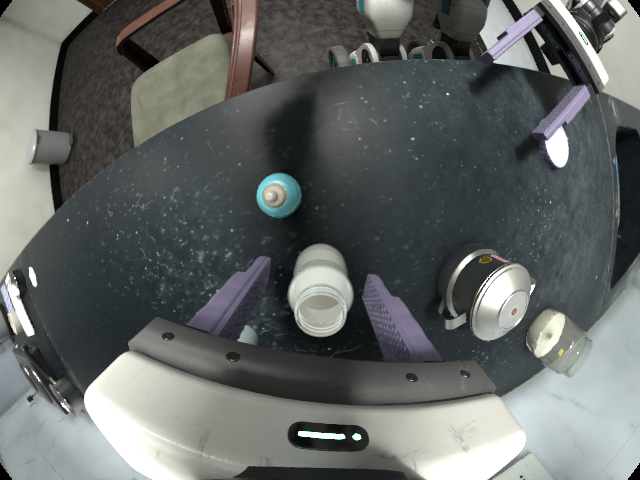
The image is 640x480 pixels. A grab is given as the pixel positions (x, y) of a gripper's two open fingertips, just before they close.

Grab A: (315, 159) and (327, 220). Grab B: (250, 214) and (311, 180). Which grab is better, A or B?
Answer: B

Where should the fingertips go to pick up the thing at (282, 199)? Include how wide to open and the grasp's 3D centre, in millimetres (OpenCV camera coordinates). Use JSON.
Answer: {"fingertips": [[275, 165], [284, 225]], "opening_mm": 60, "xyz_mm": [-39, -43, 222]}

